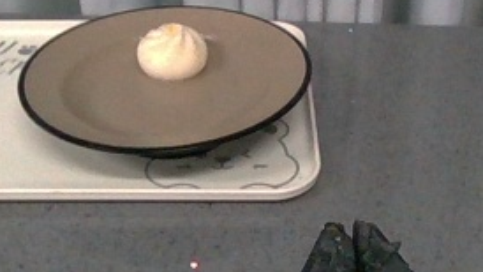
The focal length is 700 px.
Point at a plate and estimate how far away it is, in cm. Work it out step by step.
Location: (85, 89)
Edge pixels: (20, 82), (307, 82)
Span in the image = 307 - 20 = 287 px
True span: about 22.2 cm
Distance = focal length * true span / span in the image = 700 * 22.2 / 287 = 54.1 cm
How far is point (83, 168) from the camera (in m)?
0.517
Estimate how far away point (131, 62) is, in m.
0.609
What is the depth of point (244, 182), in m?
0.504
